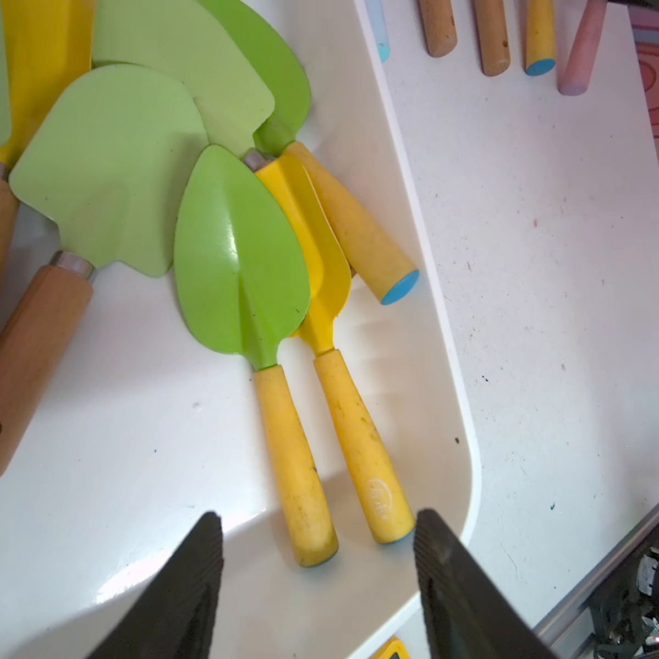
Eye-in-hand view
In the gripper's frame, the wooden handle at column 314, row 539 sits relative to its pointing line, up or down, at 8.9 centimetres down.
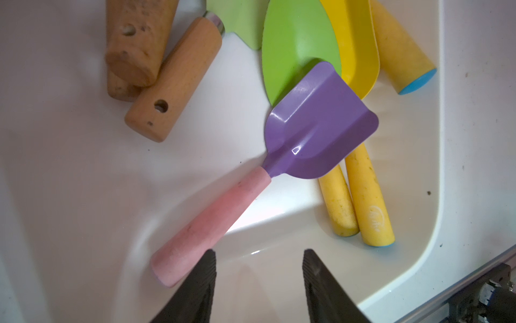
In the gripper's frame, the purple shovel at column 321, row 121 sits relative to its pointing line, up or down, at 4.5 centimetres up.
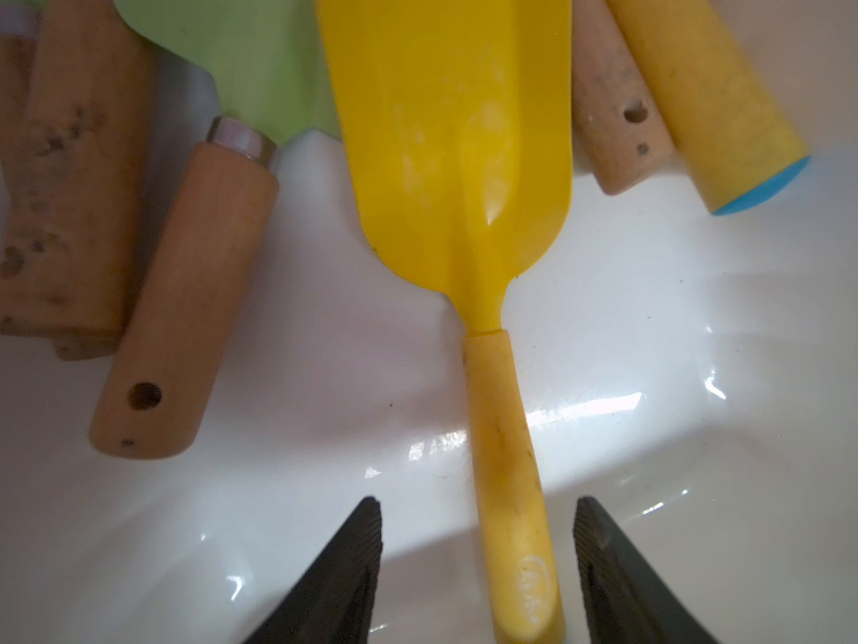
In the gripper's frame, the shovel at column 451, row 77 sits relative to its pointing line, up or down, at 9.8 centimetres up.
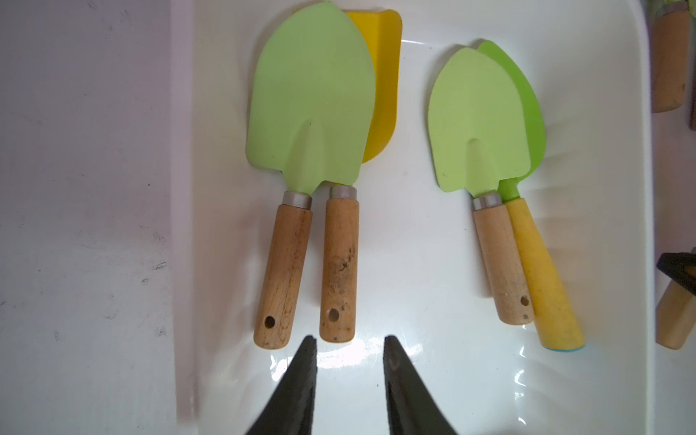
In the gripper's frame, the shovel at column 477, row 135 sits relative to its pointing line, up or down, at 5.5 centimetres up.
